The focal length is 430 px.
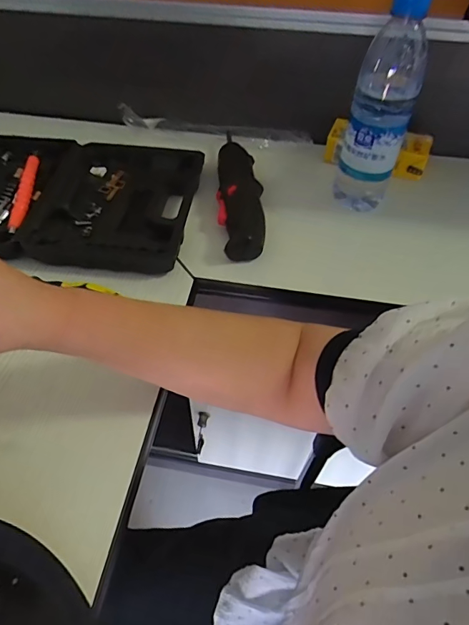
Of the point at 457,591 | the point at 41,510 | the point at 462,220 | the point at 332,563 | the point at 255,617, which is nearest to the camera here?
the point at 457,591

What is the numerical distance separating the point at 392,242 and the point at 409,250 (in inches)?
0.83

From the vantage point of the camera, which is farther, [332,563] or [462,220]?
[462,220]

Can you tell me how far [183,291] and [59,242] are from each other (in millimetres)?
140

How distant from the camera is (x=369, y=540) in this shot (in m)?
0.262

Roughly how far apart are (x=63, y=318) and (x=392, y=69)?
1.324 feet

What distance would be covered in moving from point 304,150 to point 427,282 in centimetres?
25.8

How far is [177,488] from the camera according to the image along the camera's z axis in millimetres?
1048

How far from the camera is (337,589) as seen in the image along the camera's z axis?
0.847ft

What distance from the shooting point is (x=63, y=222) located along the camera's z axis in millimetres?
490

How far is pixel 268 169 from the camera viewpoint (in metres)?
0.589

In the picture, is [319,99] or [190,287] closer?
[190,287]

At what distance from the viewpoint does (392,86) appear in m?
0.450

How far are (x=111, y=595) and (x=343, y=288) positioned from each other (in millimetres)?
444

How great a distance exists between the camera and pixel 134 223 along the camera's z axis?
487mm

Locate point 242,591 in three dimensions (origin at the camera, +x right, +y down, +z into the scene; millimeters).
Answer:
(8, 279, 440)

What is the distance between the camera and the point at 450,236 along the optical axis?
522 millimetres

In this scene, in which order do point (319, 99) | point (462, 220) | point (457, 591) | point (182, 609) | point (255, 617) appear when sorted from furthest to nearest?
point (319, 99)
point (462, 220)
point (182, 609)
point (255, 617)
point (457, 591)

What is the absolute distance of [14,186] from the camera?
20.58 inches

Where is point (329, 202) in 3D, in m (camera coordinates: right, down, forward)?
(0.122, -0.141, 0.550)

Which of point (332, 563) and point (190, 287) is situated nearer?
point (332, 563)

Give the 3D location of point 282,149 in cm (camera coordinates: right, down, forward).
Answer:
(7.0, -23.6, 62.0)

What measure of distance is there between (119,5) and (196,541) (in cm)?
66.2
